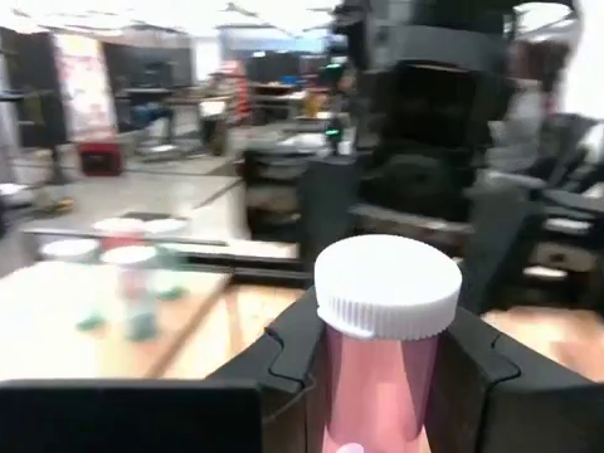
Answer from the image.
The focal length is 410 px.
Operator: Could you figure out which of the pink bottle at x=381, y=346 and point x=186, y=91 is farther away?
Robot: Point x=186, y=91.
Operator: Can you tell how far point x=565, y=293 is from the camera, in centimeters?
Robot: 59 centimeters.
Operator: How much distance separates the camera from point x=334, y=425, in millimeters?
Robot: 88 millimeters.
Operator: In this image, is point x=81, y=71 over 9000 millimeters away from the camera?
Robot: No.
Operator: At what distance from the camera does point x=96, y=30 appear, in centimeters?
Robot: 473 centimeters.
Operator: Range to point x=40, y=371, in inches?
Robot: 10 inches.
